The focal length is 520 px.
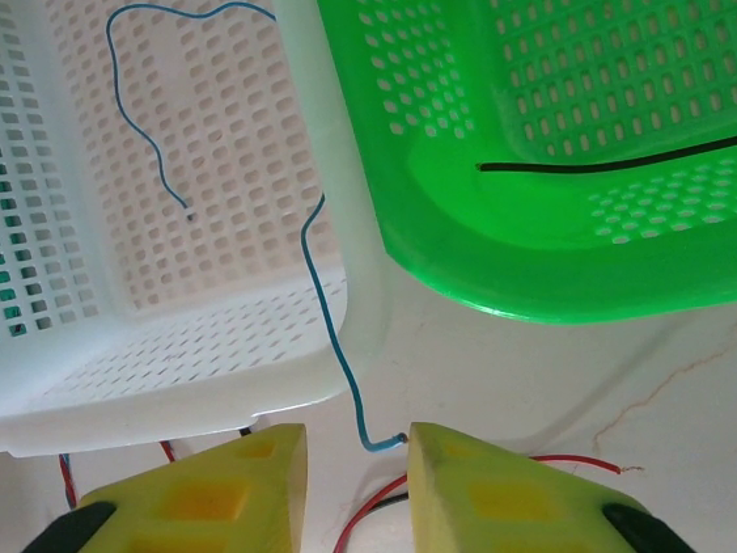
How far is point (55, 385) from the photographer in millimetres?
263

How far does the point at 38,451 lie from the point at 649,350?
268mm

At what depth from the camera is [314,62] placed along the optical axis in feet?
0.477

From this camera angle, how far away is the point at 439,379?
25.6 centimetres

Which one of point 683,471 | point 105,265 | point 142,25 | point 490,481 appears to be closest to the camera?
point 490,481

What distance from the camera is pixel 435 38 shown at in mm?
201

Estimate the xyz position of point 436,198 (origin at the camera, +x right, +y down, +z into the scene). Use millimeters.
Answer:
(21, -24, 159)

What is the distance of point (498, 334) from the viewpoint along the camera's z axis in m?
0.242

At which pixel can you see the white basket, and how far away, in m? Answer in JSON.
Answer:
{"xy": [309, 68], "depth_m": 0.147}

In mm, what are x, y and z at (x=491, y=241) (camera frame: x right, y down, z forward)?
(35, -10, 149)

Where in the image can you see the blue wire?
[337, 345]

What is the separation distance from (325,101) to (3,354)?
24.3cm

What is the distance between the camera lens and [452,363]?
25.3 centimetres

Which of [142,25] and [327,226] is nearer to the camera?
[327,226]

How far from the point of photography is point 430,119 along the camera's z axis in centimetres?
18.2

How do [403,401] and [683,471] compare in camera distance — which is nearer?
[683,471]

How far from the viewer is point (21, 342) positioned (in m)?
0.281

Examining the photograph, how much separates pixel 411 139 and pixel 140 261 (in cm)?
21.7

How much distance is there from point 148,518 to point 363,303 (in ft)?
0.308
